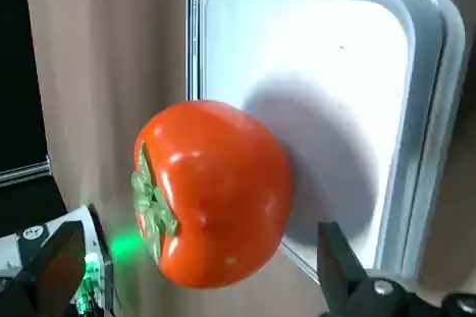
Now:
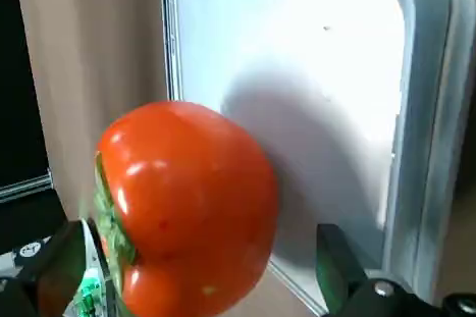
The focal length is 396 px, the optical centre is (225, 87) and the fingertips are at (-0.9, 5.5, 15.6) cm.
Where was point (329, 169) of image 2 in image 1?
[337, 164]
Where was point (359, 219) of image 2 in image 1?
[360, 204]
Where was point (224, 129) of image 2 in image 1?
[251, 127]
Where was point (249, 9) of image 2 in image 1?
[273, 24]
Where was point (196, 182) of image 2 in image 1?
[228, 169]
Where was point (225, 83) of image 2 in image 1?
[248, 85]
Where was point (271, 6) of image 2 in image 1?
[293, 24]
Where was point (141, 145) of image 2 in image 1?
[181, 137]
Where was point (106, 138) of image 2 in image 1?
[149, 130]
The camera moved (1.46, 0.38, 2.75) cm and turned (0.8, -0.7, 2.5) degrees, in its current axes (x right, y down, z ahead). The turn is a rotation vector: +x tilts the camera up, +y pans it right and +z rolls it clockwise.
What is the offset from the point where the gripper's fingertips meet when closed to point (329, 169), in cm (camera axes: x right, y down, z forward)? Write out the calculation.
Same point in image 1: (337, 164)
Lens distortion: small
Without the rotation = (337, 164) rotated by (-0.8, 0.7, -2.5) degrees = (346, 165)
Parallax in x = 346 - 329 = 17 px
Pixels from centre = 346 - 225 = 121 px
Depth = (focal length * move right - pixels from centre * move ahead) / parallax = (396 * 1.46 - 121 * 2.75) / 17 = (578.16 - 332.75) / 17 = 245.41 / 17 = 14.4 cm
Right of the camera = (x - centre x) * depth / focal length = (329 - 225) * 14.4 / 396 = 3.8 cm
Down from the camera = (y - centre y) * depth / focal length = (169 - 87) * 14.4 / 396 = 3.0 cm
From the fingertips = (right, down, depth) - fingertips = (3.8, 3.0, 14.4) - (-0.9, 5.5, 15.6) = (4.7, -2.5, -1.2) cm
Between the fingers? no
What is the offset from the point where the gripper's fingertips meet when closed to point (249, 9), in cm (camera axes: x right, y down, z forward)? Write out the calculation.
Same point in image 1: (273, 24)
Lens distortion: small
Without the rotation = (273, 24) rotated by (-0.8, 0.7, -2.5) degrees = (275, 27)
Parallax in x = 275 - 249 = 26 px
Pixels from centre = 275 - 225 = 50 px
Depth = (focal length * move right - pixels from centre * move ahead) / parallax = (396 * 1.46 - 50 * 2.75) / 26 = (578.16 - 137.5) / 26 = 440.66 / 26 = 16.9 cm
Right of the camera = (x - centre x) * depth / focal length = (249 - 225) * 16.9 / 396 = 1.0 cm
Down from the camera = (y - centre y) * depth / focal length = (9 - 87) * 16.9 / 396 = -3.3 cm
From the fingertips = (right, down, depth) - fingertips = (1.0, -3.3, 16.9) - (-0.9, 5.5, 15.6) = (1.9, -8.8, 1.3) cm
Between the fingers? no
